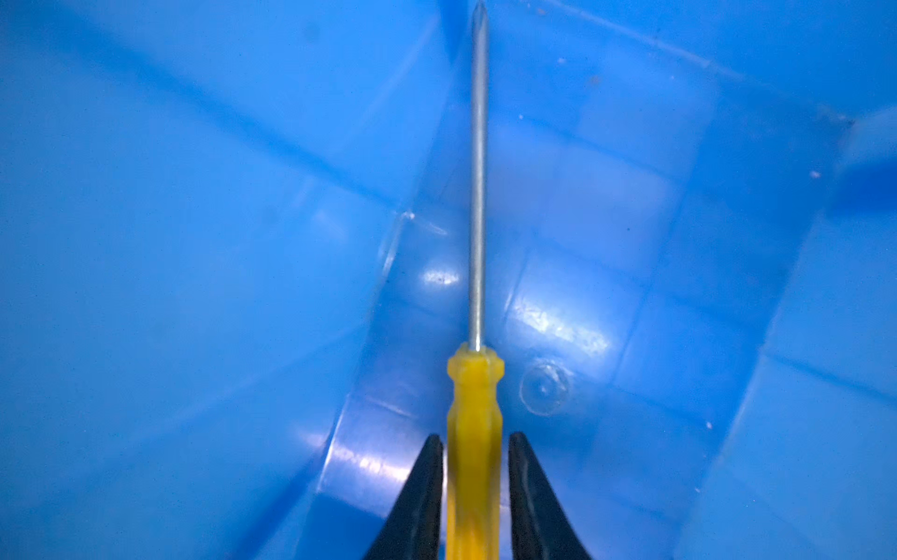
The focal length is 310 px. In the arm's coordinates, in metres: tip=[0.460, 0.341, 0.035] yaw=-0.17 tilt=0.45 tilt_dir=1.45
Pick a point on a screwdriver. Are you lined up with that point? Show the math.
Screwdriver: pixel (474, 364)
Spot straight below the gripper: (465, 424)
Offset right in the picture ≈ 0.004 m
Offset up in the picture ≈ 0.026 m
Picture right, in the arm's axes = (cos(yaw), sin(yaw)) = (cos(-0.17), sin(-0.17)) = (0.986, -0.169)
Picture up, in the arm's axes = (-sin(yaw), cos(yaw)) = (0.169, 0.986)
Move = offset right × picture right + offset up × picture up = 0.004 × (0.986, -0.169) + 0.026 × (0.169, 0.986) = (0.008, 0.025) m
Goal = tip + move = (0.460, 0.341) + (0.008, 0.025) = (0.468, 0.366) m
Distance to move = √(0.008² + 0.025²) = 0.026 m
Lined up (within 0.02 m)? 0.026 ≥ 0.02, so no
